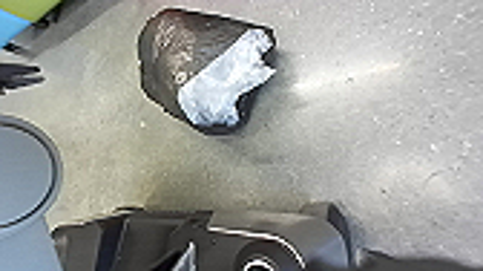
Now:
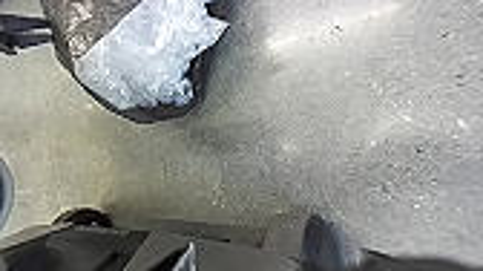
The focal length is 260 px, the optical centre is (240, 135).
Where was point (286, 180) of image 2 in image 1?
[309, 184]
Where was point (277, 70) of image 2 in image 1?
[306, 105]
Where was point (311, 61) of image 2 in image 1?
[331, 101]
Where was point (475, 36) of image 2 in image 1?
[440, 92]
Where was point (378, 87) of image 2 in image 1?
[377, 121]
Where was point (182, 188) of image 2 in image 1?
[222, 192]
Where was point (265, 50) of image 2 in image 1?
[298, 91]
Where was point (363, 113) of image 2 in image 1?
[368, 137]
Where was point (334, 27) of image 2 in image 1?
[348, 79]
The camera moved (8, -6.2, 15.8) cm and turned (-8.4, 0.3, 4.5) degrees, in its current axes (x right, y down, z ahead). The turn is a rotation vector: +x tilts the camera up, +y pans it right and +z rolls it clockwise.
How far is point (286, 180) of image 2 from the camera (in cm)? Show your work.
Same point in image 1: (309, 184)
Lens distortion: small
Without the rotation = (309, 184) rotated by (8.4, -0.3, -4.5) degrees = (309, 140)
Shift in y = 140 − 180 = -40 px
Pixels from centre = 140 − 135 = 5 px
Depth = (focal length × move down − pixels from centre × move ahead) ÷ shift = (260 × (-6.2) − 5 × 15.8) ÷ (-40) = (-1612 − 79) ÷ (-40) = -1691 ÷ (-40) = 42.3 cm
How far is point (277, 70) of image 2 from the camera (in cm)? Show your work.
Same point in image 1: (306, 105)
Lens distortion: small
Without the rotation = (306, 105) rotated by (8.4, -0.3, -4.5) degrees = (302, 60)
Shift in x = 302 − 277 = 25 px
Pixels from centre = 302 − 240 = 62 px
Depth = (focal length × move right − pixels from centre × move ahead) ÷ shift = (260 × 8 − 62 × 15.8) ÷ 25 = (2080 − 979.6) ÷ 25 = 1100.4 ÷ 25 = 44.0 cm
